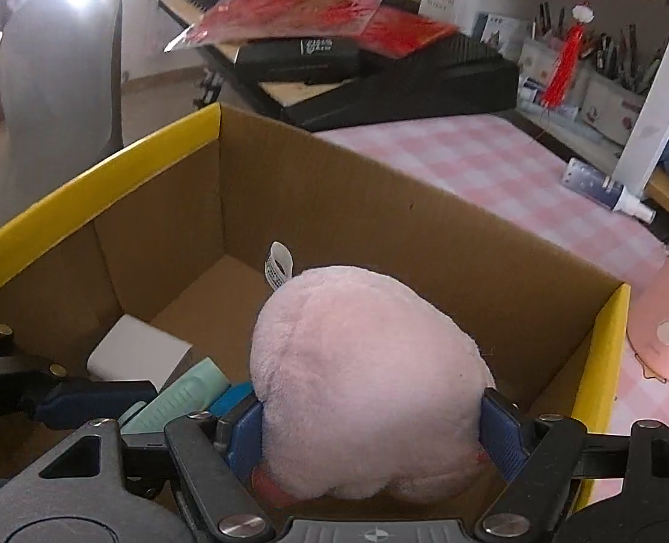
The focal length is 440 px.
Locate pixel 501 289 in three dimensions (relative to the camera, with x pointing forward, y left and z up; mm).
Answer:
(197, -77, -8)

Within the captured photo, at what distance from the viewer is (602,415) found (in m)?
0.119

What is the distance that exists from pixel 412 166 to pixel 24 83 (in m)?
1.061

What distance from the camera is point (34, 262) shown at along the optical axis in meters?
0.168

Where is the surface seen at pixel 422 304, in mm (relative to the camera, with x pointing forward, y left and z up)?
(130, -26, -10)

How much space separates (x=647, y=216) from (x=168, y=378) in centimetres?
47.4

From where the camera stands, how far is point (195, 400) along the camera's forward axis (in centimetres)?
15.0

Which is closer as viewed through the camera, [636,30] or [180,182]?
[180,182]

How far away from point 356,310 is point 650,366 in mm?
280

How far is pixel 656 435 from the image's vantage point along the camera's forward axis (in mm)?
71

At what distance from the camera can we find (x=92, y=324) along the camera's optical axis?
0.716ft

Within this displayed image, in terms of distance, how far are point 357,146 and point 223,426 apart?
38.9 cm

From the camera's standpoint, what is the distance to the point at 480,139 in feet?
1.623

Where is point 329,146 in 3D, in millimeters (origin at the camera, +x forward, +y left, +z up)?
(213, 3, 61)

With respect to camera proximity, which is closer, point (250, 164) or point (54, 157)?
point (250, 164)

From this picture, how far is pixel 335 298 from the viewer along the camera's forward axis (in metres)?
0.122

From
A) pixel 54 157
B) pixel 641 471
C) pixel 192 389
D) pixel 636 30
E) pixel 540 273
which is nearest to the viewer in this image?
pixel 641 471

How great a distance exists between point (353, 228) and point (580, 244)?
258mm

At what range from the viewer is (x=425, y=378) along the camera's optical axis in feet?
0.374

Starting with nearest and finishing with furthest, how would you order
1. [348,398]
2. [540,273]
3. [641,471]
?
1. [641,471]
2. [348,398]
3. [540,273]

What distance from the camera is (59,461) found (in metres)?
0.068

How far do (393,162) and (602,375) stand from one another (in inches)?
13.09

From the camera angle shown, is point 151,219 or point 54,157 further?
point 54,157
